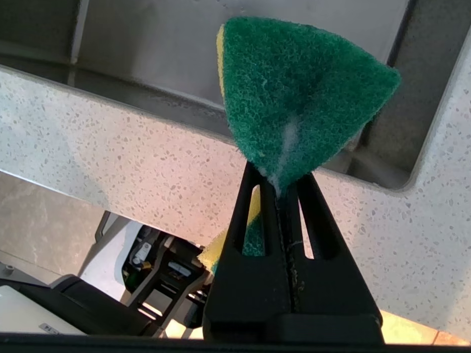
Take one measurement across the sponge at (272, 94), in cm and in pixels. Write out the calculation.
Actual span ~ 4.6 cm
Opposite edges: (231, 130), (342, 37)
Apparent span = sqrt((342 - 231)**2 + (130 - 37)**2) = 145 px
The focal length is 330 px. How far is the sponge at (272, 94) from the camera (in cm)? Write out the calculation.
Distance from the camera = focal length * actual span / apparent span = 330 * 4.6 / 145 = 10.5 cm
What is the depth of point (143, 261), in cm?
105.6
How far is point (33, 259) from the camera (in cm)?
141.6
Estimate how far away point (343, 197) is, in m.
0.28
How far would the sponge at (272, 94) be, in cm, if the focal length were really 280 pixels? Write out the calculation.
Distance from the camera = focal length * actual span / apparent span = 280 * 4.6 / 145 = 8.9 cm
